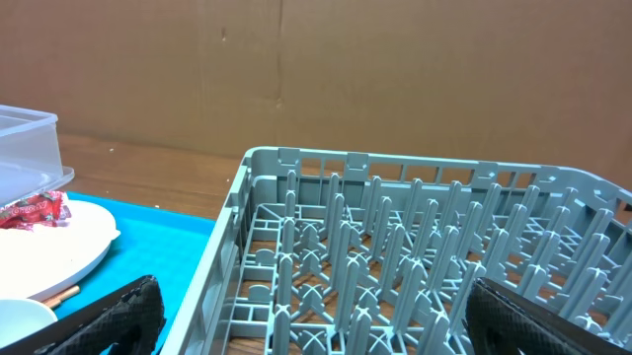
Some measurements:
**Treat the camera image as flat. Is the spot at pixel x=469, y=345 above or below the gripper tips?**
Below.

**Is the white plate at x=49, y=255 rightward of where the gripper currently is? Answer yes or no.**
No.

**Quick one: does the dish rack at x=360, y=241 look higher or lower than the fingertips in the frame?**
Higher.

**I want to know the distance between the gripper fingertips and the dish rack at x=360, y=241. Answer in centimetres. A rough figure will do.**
31 centimetres.

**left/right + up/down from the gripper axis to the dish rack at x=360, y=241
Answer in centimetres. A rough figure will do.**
Right 6 centimetres; down 17 centimetres.

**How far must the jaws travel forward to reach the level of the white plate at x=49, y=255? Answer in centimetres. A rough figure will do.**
20 centimetres.

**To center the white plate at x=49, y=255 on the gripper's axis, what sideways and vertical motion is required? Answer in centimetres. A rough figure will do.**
Left 29 centimetres; down 15 centimetres.

